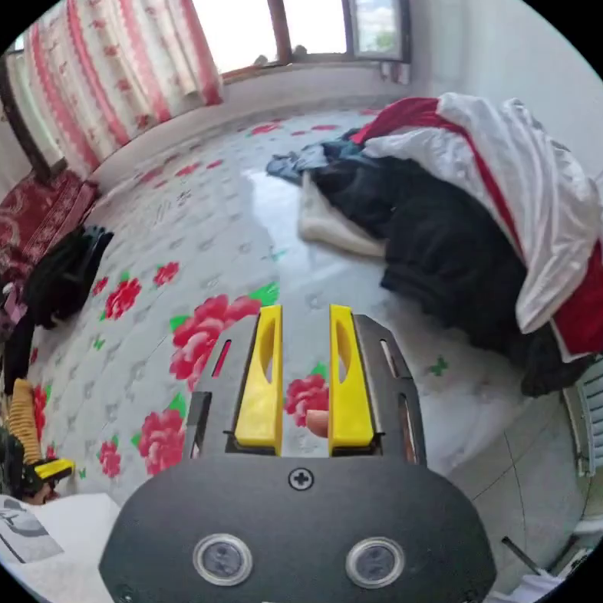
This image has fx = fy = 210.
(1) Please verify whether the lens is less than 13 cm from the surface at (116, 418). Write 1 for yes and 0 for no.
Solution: 0
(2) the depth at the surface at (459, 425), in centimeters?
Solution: roughly 24.6 cm
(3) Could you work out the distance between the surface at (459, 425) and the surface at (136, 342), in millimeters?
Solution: roughly 651 mm
